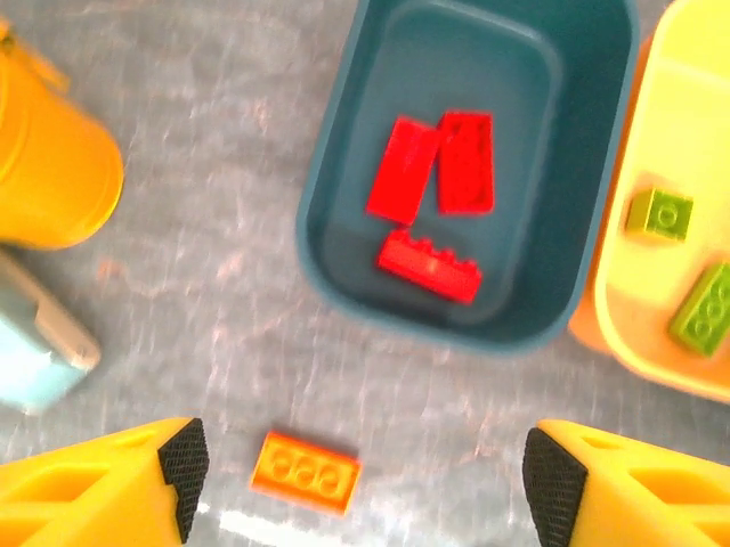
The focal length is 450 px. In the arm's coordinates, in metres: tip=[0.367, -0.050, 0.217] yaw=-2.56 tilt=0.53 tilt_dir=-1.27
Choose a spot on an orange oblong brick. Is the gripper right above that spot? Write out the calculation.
Orange oblong brick: at (307, 471)
Going straight down, the gripper lands at: (319, 345)
Error right in the image ≈ -0.009 m
Error up in the image ≈ -0.078 m
Image right, in the arm's axes = (cos(yaw), sin(yaw)) = (cos(-2.56), sin(-2.56)) = (-0.836, -0.549)
Image up, in the arm's axes = (-sin(yaw), cos(yaw)) = (0.549, -0.836)
Move = error right × image right + error up × image up = -0.009 × (-0.836, -0.549) + (-0.078) × (0.549, -0.836) = (-0.035, 0.070) m
Goal = tip + move = (0.367, -0.050) + (-0.035, 0.070) = (0.332, 0.020) m
Length of the move = √((-0.035)² + 0.070²) = 0.078 m
Lined up (within 0.02 m)? 0.078 ≥ 0.02, so no
